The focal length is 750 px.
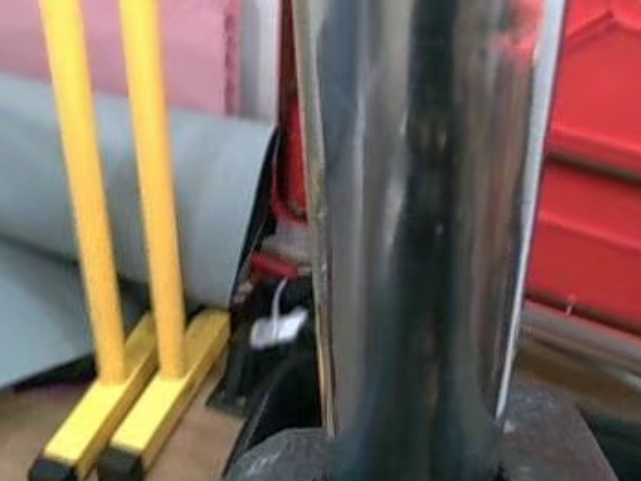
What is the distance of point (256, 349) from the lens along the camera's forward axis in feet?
3.751

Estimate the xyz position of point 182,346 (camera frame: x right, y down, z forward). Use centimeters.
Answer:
(-19.2, 14.7, 105.3)

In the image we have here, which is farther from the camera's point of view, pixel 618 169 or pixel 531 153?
pixel 618 169

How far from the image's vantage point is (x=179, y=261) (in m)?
0.974

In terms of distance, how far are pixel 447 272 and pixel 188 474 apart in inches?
40.37

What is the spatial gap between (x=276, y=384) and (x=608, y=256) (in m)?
0.461

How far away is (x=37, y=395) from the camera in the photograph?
1.109 meters

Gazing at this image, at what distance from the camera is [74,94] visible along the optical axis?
0.809 metres

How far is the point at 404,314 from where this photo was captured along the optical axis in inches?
2.48

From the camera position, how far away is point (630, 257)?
937 mm

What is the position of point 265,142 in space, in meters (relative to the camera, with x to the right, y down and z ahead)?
(-0.072, -0.131, 0.993)

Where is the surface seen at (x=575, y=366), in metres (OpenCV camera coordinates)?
(0.377, 0.185, 1.101)

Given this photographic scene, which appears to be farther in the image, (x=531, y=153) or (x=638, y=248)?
(x=638, y=248)

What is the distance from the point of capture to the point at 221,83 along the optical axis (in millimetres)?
1080

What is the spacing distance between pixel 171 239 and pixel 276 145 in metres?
0.210

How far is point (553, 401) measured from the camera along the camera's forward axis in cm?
8.5

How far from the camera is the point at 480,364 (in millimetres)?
67

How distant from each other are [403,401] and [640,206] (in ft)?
3.002

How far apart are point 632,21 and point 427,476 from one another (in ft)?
2.743

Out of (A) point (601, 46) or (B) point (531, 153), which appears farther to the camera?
(A) point (601, 46)

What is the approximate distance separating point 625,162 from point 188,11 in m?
0.613
